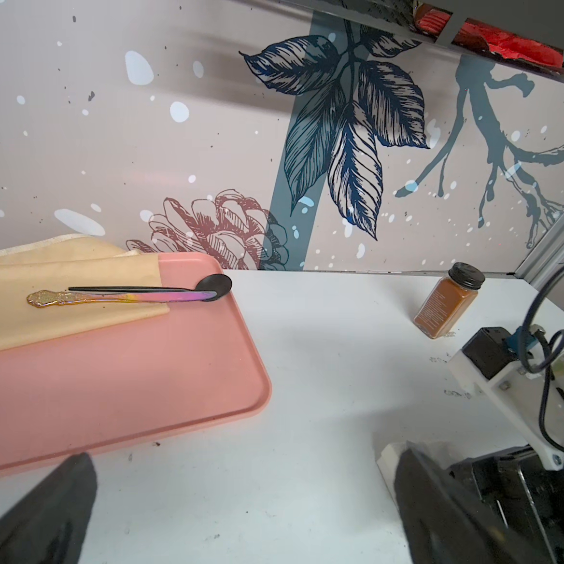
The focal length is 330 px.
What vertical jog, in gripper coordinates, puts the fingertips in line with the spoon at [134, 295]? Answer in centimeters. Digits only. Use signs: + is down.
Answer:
11.6
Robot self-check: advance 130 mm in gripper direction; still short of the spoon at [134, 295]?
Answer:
Yes
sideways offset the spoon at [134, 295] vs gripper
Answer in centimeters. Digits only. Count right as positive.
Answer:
-14.1
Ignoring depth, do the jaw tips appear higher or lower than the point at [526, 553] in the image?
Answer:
Higher
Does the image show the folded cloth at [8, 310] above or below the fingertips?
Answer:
Above
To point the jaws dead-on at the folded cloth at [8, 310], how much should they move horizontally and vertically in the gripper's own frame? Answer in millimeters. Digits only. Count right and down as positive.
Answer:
[-263, 102]
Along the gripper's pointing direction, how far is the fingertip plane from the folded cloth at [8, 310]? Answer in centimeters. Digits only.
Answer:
25.0
